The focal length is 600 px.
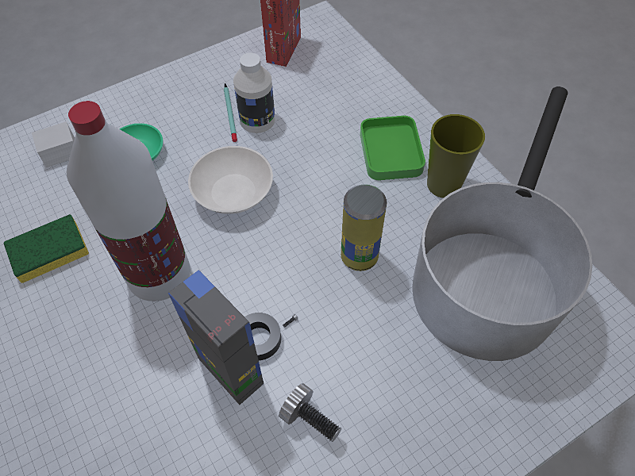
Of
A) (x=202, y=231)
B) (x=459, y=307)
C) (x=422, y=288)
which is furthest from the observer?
(x=202, y=231)

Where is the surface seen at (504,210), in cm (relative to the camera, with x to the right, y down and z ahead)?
(25.2, -3.7, 81.2)

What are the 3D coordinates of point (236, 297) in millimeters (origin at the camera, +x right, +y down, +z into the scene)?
(-110, 80, 814)

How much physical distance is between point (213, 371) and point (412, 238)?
1.102ft

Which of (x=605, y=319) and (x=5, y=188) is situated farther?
(x=5, y=188)

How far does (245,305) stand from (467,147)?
0.39m

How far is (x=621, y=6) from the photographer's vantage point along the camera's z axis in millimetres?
2152

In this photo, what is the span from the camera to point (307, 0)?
7.153ft

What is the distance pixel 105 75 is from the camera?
1.97 m

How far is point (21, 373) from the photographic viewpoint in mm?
758

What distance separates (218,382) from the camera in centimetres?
75.0

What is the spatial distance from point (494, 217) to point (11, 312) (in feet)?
2.18

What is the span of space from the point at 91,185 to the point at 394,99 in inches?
22.40

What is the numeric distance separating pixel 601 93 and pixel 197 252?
158.8 cm

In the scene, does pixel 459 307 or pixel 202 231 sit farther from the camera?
pixel 202 231

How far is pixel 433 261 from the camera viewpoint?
838 millimetres

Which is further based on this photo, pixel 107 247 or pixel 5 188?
pixel 5 188

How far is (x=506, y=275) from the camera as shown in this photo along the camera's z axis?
82.5 cm

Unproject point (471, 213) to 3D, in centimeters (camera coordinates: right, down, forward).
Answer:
(21.1, -3.3, 82.2)

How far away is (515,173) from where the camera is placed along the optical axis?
1.74 meters

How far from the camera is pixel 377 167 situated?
93.0cm

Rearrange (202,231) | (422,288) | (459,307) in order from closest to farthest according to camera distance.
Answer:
(459,307) < (422,288) < (202,231)

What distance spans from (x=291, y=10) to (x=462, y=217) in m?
0.46
